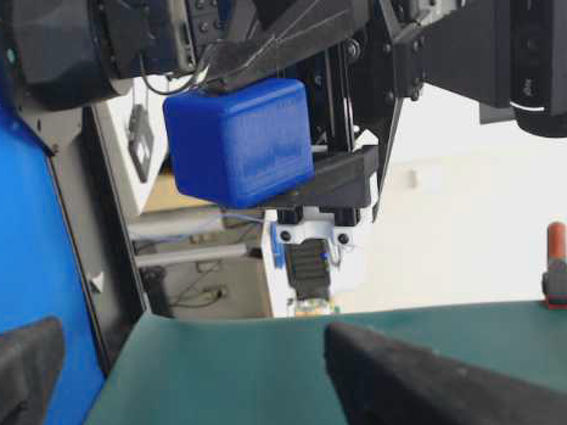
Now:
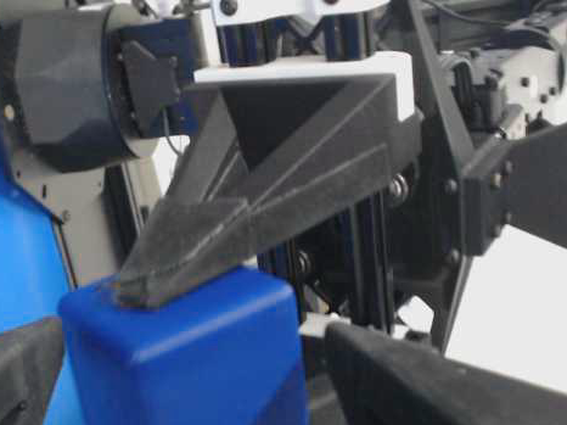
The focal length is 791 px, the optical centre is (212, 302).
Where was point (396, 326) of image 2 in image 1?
[355, 146]
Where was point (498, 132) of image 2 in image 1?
[415, 22]
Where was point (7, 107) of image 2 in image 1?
[9, 51]
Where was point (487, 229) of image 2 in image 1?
[410, 80]
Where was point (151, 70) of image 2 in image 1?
[128, 18]
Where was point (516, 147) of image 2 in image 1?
[426, 29]
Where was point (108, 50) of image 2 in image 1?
[92, 1]
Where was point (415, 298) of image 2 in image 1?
[366, 131]
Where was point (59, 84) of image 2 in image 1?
[51, 31]
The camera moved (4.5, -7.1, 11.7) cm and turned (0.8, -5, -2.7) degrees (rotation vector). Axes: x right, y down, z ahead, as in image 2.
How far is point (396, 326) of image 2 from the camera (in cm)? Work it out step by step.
Match in image 1: (355, 146)
Lens distortion: small
Without the rotation = (355, 146) rotated by (-0.8, 5, 2.7) degrees = (434, 163)
Parallax in y = 163 - 326 = -163 px
Pixels from centre = 163 - 302 = -139 px
Depth = (focal length × move down - pixels from centre × move ahead) / parallax = (791 × (-7.1) - (-139) × 11.7) / (-163) = (-5616.1 - (-1626.3)) / (-163) = -3989.8 / (-163) = 24.5 cm
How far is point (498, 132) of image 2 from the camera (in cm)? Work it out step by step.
Match in image 1: (415, 22)
Lens distortion: small
Without the rotation = (415, 22) rotated by (-0.8, 5, 2.7) degrees = (502, 39)
Parallax in y = 39 - 132 = -93 px
Pixels from centre = 39 - 302 = -263 px
Depth = (focal length × move down - pixels from centre × move ahead) / parallax = (791 × (-7.1) - (-263) × 11.7) / (-93) = (-5616.1 - (-3077.1)) / (-93) = -2539 / (-93) = 27.3 cm
